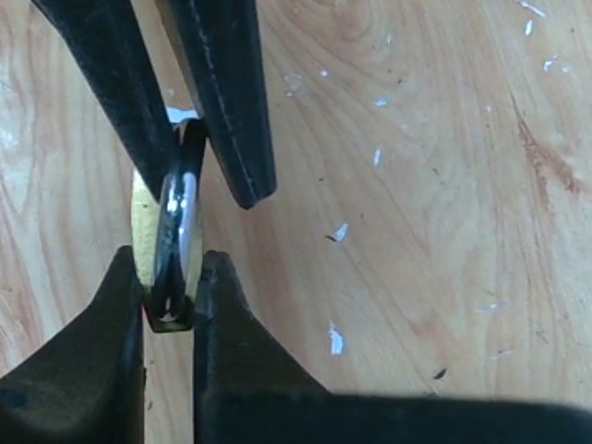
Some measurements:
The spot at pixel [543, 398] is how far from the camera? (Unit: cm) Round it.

19cm.

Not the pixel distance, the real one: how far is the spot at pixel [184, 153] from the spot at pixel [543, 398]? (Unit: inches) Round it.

5in.

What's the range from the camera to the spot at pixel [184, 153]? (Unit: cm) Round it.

10cm.

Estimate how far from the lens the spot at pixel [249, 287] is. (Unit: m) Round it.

0.17m.

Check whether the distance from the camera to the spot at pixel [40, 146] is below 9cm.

Nope.

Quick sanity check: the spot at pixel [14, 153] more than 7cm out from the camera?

Yep.

